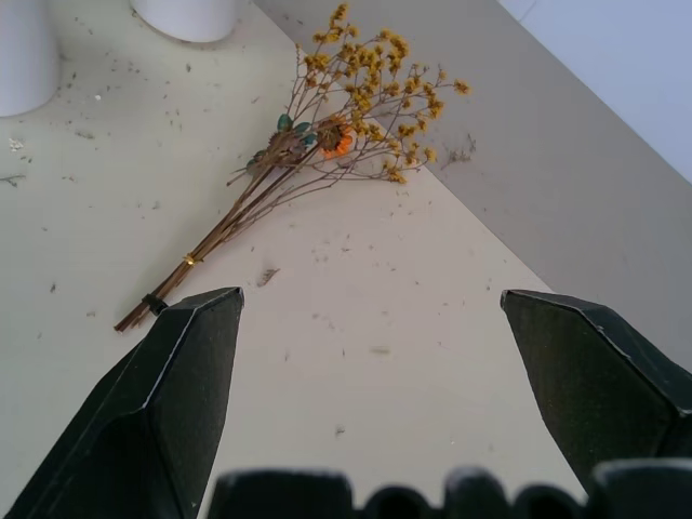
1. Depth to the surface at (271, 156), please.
30.4 cm
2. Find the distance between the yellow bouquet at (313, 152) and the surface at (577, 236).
34.3 cm
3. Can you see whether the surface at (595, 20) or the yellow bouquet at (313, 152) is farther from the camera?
the surface at (595, 20)
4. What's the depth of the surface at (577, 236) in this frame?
49.1 cm
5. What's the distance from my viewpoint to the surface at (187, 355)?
7.1 cm
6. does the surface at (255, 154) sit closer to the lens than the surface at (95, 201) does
no
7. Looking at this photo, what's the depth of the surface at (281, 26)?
41.4 cm
